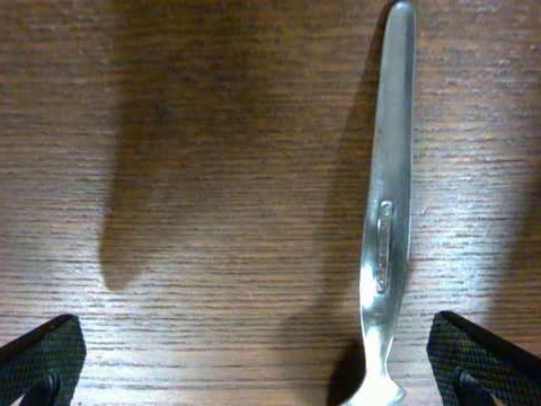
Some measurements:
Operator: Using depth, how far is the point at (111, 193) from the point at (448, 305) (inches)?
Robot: about 3.9 inches
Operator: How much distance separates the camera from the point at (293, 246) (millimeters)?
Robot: about 97 millimeters
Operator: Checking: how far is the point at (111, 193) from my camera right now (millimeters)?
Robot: about 90 millimeters
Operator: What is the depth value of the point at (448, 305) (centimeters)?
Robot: about 10.7 centimeters
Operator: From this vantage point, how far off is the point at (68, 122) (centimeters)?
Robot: about 8.2 centimeters
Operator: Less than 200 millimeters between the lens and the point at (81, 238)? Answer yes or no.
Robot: yes
